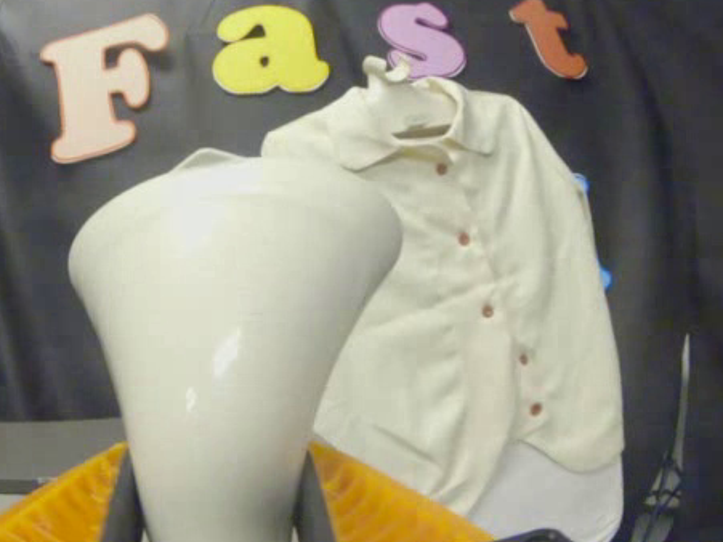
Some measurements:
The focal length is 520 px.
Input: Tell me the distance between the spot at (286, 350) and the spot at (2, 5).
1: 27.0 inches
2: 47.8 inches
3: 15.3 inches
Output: 2
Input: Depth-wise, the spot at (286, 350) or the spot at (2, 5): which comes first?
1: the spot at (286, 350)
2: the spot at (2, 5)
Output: 1
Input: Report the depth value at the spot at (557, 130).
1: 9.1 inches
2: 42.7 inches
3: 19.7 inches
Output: 2
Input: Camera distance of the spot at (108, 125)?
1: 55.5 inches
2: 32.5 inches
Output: 2
